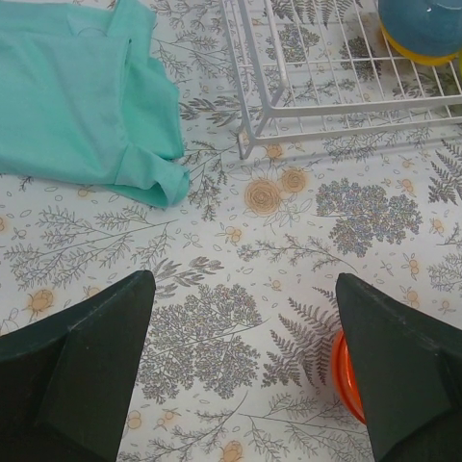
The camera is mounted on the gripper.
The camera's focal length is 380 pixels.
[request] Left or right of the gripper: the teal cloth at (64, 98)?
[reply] Left, no doubt.
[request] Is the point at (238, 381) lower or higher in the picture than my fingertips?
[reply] In the picture, the point at (238, 381) appears lower than the fingertips.
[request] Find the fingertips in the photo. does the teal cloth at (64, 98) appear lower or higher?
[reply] In the photo, the teal cloth at (64, 98) appears higher than the fingertips.
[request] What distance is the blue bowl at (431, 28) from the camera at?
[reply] Approximately 38.5 cm.
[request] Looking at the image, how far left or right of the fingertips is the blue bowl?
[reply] Should be 18.9 cm to the right.
